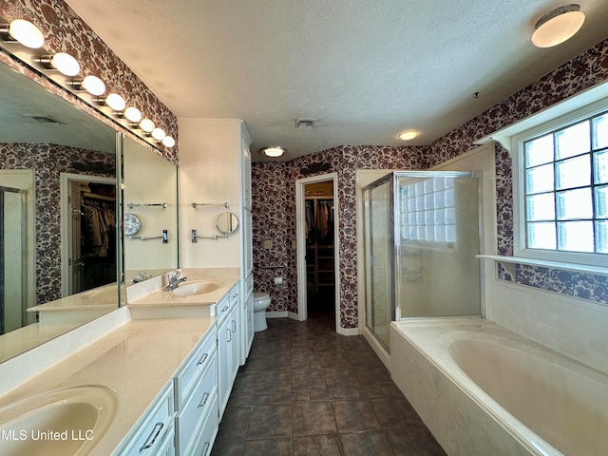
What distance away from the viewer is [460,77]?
1702 millimetres

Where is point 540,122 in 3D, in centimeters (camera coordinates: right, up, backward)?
(164, 74, -166)

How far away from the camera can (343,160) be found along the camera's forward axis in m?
3.06

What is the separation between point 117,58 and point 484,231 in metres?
3.12

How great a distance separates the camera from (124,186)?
1.51m

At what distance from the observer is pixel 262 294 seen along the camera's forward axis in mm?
3248

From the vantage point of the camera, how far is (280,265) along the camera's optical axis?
366cm

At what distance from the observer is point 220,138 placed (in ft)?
7.44

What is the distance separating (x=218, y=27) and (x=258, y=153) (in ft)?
6.56

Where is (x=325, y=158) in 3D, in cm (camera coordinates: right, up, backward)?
(29, 95, -324)

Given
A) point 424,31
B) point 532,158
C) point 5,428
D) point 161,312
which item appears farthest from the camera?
point 532,158

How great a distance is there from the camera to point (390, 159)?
312 cm

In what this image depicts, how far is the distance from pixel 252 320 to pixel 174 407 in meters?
1.84

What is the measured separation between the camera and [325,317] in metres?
3.70

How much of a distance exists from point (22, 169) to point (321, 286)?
4.40 meters

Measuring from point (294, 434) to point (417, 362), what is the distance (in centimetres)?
99

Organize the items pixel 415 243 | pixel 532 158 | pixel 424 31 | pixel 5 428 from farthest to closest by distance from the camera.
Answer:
1. pixel 415 243
2. pixel 532 158
3. pixel 424 31
4. pixel 5 428

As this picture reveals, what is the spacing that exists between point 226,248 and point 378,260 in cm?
170

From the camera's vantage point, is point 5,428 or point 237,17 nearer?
point 5,428

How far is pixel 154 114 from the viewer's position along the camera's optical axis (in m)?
1.85

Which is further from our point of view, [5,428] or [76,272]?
[76,272]

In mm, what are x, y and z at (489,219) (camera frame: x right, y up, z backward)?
(1691, 74, -2172)

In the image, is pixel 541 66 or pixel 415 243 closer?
pixel 541 66
